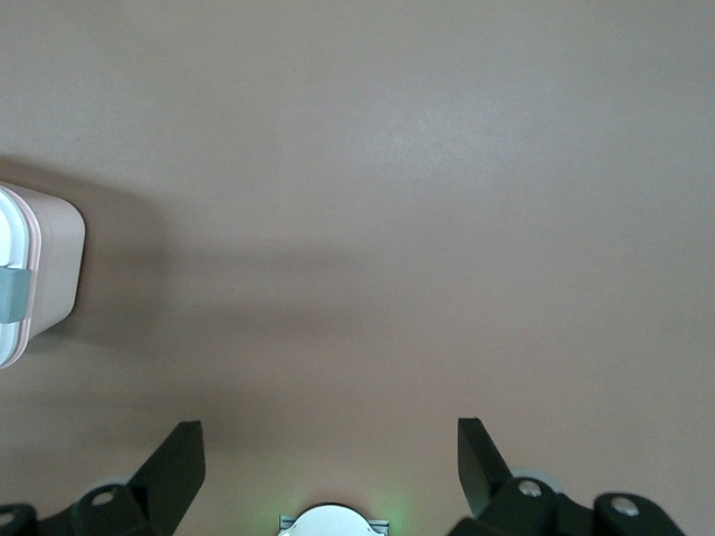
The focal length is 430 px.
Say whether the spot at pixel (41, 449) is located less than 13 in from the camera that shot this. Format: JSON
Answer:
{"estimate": false}
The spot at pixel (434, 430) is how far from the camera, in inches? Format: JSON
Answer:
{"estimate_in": 27.6}
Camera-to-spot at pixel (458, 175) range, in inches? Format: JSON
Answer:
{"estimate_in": 24.5}
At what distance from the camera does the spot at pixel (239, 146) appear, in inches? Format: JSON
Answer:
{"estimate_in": 24.4}
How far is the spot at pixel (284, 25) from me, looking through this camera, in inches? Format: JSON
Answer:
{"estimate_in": 23.1}
